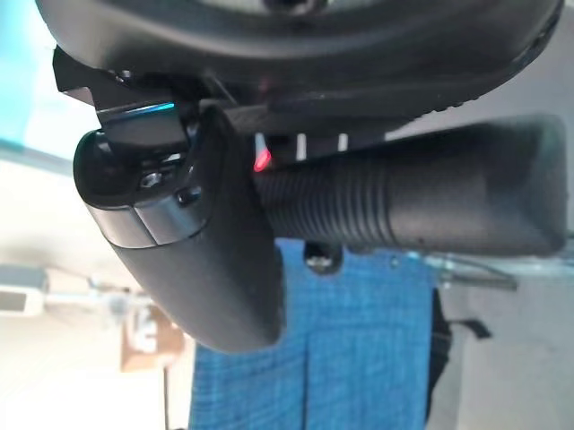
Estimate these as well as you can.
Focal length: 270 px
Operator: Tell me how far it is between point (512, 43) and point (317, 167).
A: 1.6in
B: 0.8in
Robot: A
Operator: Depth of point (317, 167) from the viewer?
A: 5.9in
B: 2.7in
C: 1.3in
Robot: B
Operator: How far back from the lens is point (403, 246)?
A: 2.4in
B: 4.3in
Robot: A
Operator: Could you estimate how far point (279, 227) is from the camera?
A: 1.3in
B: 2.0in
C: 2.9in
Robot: C
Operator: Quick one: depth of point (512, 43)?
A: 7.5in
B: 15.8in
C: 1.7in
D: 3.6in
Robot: C
